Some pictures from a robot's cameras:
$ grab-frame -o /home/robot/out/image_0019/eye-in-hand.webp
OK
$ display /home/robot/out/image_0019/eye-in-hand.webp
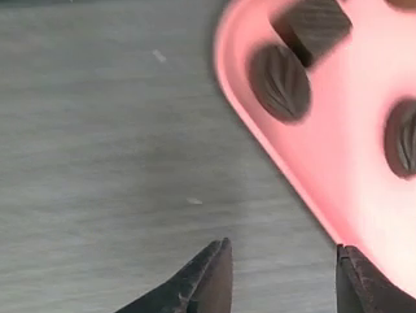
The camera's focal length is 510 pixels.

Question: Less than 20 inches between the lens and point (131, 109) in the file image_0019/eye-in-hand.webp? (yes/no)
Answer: Yes.

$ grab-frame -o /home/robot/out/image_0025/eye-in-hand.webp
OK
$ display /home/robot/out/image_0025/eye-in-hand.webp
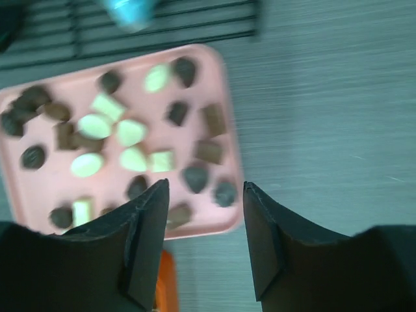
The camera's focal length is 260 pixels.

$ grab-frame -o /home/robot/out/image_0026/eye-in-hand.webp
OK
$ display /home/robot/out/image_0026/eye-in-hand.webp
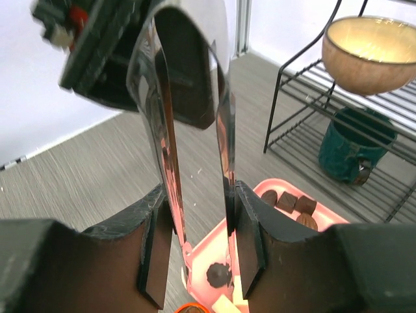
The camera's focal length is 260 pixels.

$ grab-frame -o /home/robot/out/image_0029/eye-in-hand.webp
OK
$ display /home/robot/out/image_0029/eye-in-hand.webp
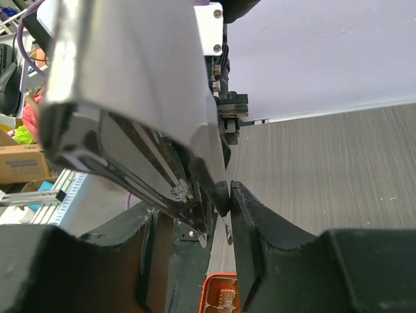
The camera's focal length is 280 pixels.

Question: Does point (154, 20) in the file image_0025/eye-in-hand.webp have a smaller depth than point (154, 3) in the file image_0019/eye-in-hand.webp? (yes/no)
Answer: No.

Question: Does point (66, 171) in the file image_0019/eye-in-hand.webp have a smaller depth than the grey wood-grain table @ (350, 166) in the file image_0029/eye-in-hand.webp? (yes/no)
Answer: Yes.

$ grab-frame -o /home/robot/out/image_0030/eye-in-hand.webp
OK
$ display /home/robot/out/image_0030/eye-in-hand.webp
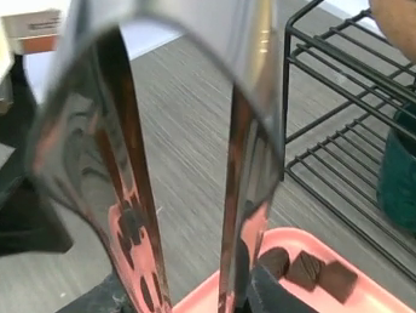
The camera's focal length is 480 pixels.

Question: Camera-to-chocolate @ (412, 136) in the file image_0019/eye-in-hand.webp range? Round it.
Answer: 8 inches.

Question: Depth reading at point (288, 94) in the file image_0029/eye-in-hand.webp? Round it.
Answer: 29 inches.

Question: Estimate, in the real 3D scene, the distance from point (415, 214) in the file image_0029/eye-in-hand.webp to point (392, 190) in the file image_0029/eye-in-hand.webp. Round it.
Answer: 2 inches.

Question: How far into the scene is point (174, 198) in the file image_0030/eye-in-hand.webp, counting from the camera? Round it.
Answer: 19 inches.

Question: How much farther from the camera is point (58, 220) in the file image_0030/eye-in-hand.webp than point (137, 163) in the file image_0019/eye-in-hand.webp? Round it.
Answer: 3 inches.

